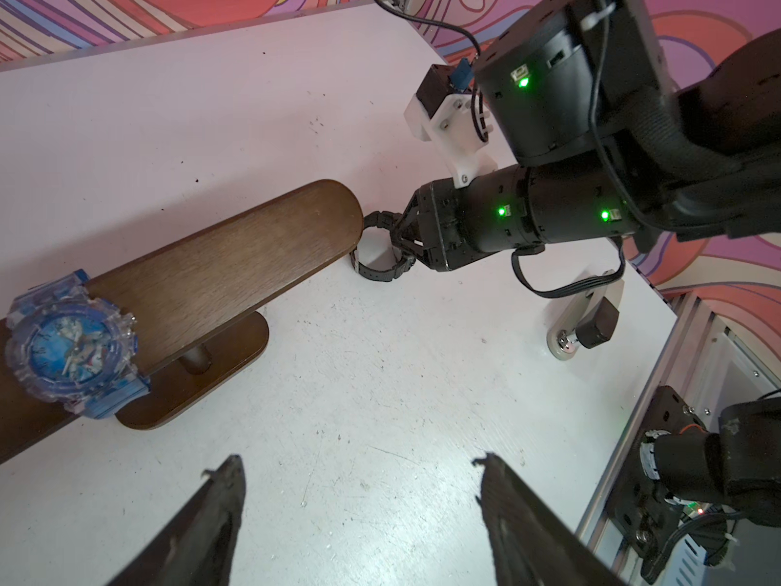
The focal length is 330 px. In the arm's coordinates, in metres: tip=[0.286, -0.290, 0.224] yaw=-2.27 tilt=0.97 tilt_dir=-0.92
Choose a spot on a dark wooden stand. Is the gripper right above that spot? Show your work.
Dark wooden stand: at (214, 259)
Going straight down, the gripper lands at: (282, 468)
Error right in the picture ≈ -0.059 m
Error up in the picture ≈ 0.087 m
Picture right, in the arm's axes = (cos(yaw), sin(yaw)) = (cos(-2.27), sin(-2.27)) = (-0.644, -0.765)
Picture up, in the arm's axes = (-sin(yaw), cos(yaw)) = (0.765, -0.644)
Move = error right × picture right + error up × picture up = -0.059 × (-0.644, -0.765) + 0.087 × (0.765, -0.644) = (0.105, -0.011) m
Goal = tip + move = (0.286, -0.290) + (0.105, -0.011) = (0.391, -0.301) m
Distance to move = √(0.105² + (-0.011)²) = 0.106 m
Lined up (within 0.02 m)? 0.106 ≥ 0.02, so no
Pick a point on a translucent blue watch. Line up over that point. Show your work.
Translucent blue watch: at (75, 350)
Going straight down, the gripper lands at: (282, 468)
Error right in the picture ≈ -0.099 m
Error up in the picture ≈ 0.038 m
Picture right, in the arm's axes = (cos(yaw), sin(yaw)) = (cos(-2.27), sin(-2.27)) = (-0.644, -0.765)
Picture up, in the arm's axes = (-sin(yaw), cos(yaw)) = (0.765, -0.644)
Move = error right × picture right + error up × picture up = -0.099 × (-0.644, -0.765) + 0.038 × (0.765, -0.644) = (0.093, 0.051) m
Goal = tip + move = (0.286, -0.290) + (0.093, 0.051) = (0.379, -0.239) m
Distance to move = √(0.093² + 0.051²) = 0.106 m
Lined up to begin with (within 0.02 m)? 0.106 ≥ 0.02, so no
